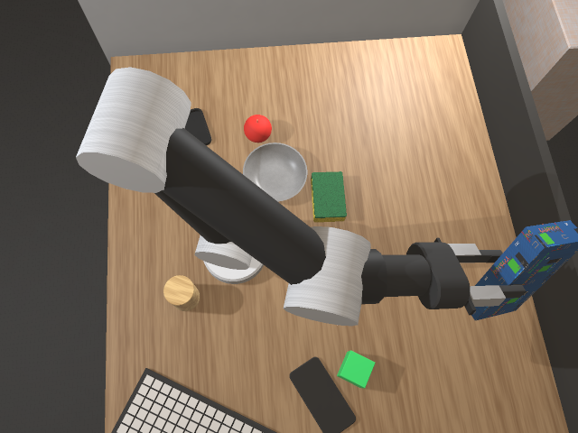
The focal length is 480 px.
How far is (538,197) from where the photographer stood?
96.8 centimetres

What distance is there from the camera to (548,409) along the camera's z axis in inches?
37.39

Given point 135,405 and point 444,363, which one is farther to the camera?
point 444,363

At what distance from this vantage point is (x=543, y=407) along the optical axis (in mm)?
951

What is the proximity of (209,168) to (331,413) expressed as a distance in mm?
588

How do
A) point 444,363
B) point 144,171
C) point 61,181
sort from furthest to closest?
point 61,181
point 444,363
point 144,171

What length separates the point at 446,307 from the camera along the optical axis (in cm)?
68.6

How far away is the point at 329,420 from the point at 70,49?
1879 mm

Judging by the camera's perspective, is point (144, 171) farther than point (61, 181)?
No

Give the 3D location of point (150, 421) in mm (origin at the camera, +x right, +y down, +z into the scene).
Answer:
(-258, 383, 902)

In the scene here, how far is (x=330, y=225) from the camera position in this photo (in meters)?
1.060

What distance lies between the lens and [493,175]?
1.113m

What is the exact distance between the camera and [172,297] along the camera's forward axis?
0.916m

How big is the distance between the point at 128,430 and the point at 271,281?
386 mm

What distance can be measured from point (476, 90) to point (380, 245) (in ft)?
1.560

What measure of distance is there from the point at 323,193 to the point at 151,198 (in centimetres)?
37.9

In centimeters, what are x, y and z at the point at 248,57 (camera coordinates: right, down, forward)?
(-9.9, -39.4, 119.6)

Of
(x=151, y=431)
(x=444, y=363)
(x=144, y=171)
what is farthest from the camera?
(x=444, y=363)

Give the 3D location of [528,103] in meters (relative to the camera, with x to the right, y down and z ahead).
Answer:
(0.488, -0.231, 0.986)

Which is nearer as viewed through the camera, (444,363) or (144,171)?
(144,171)

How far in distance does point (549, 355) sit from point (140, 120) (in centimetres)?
90.9

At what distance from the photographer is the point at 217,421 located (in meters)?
0.909

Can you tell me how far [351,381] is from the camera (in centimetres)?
90.6
